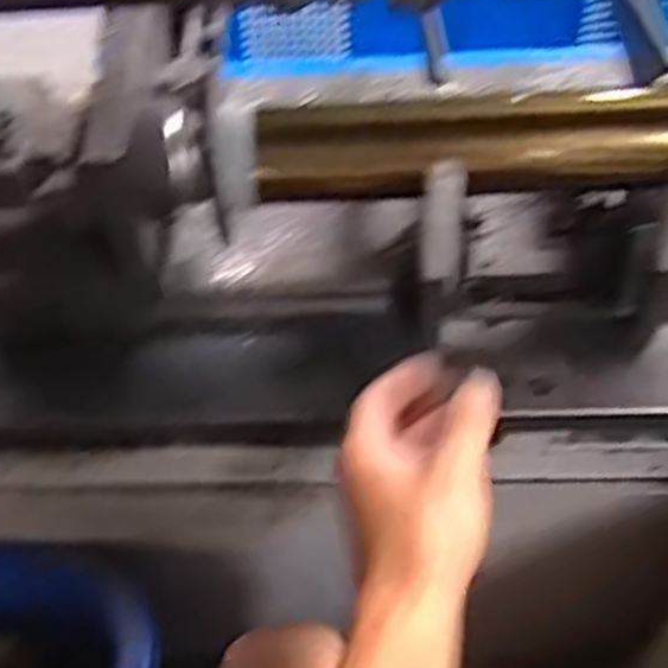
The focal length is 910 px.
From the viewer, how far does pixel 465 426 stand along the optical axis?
1.421ft

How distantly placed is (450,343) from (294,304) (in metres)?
0.107

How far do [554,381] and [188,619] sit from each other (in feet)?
1.444

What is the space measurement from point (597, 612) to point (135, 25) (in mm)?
648

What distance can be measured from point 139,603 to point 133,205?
28.6cm

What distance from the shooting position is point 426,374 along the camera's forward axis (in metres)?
0.473

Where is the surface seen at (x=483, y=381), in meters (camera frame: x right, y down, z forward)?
(0.073, 0.025, 0.452)

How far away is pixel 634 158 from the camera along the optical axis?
0.534 metres

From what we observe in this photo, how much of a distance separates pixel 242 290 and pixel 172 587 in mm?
351

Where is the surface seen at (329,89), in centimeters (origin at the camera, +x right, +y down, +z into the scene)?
(-0.6, -20.4, 84.5)

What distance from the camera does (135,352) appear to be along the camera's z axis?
0.600 meters

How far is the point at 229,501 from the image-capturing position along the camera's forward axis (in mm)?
626

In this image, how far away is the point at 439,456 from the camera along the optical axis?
415 mm

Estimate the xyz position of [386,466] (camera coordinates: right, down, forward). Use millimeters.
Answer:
(24, 63, 419)

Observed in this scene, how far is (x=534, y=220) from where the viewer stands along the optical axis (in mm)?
665

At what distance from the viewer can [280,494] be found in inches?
24.42

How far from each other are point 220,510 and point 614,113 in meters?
0.348

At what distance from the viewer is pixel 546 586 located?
2.857 feet
